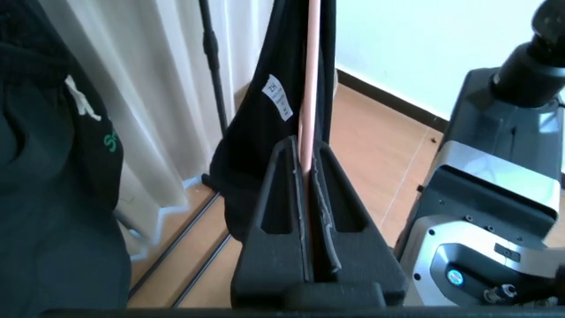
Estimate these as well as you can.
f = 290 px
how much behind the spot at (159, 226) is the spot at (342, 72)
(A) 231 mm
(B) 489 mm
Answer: (B)
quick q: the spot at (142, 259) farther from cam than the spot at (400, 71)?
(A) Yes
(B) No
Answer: (B)
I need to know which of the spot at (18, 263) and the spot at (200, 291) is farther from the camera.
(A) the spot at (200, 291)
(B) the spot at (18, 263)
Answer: (A)
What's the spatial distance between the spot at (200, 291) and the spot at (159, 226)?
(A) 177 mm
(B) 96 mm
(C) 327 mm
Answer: (C)
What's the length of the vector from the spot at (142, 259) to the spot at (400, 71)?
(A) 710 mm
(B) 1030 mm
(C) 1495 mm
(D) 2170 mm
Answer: (C)
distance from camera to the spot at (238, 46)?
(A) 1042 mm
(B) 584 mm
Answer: (A)
